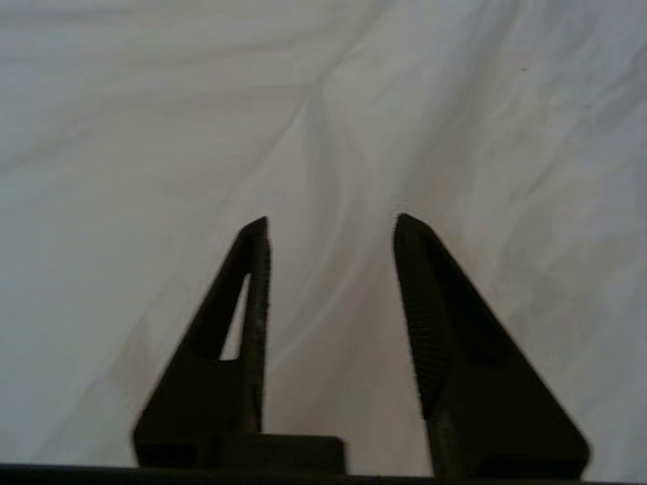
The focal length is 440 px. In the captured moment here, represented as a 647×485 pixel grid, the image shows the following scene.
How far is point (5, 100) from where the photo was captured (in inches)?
9.17

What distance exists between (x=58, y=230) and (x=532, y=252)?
0.681 ft

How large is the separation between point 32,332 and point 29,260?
0.035 metres

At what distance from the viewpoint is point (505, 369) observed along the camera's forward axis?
0.084m

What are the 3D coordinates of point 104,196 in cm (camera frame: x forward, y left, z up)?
(21.3, 10.9, 2.3)

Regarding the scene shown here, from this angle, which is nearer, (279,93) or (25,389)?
(25,389)

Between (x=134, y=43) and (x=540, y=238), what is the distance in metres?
0.243

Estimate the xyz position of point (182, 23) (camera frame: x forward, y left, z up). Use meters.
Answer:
(0.265, 0.087, 0.134)

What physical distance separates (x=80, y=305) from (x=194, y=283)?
52 millimetres

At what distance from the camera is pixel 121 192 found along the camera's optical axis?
214 millimetres

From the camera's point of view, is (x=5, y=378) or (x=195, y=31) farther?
(x=195, y=31)

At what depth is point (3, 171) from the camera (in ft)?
0.708

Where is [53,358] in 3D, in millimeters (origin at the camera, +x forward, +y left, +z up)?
(181, 116, -50)

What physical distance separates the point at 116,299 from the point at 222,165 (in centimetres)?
8.3

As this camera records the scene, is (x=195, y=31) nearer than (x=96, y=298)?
No

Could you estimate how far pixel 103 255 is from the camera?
0.198 meters

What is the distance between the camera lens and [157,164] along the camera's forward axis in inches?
8.77

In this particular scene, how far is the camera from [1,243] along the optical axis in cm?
20.1

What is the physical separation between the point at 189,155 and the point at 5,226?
9.6 cm

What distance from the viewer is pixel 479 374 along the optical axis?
83mm

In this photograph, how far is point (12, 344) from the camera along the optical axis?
0.183 metres
